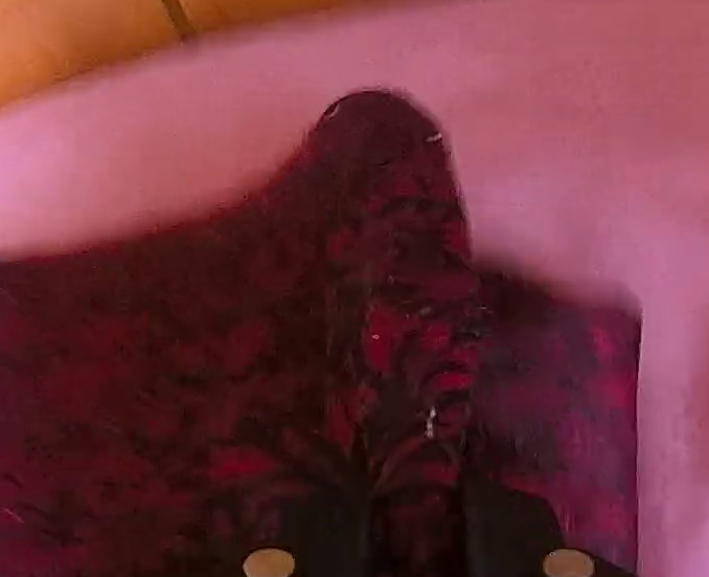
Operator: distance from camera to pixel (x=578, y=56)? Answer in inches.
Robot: 13.4 inches
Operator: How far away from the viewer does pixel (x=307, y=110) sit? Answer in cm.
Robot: 38.1 centimetres
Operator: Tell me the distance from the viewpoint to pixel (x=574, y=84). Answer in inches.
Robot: 12.8 inches
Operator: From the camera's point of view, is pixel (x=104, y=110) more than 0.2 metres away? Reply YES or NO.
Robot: YES
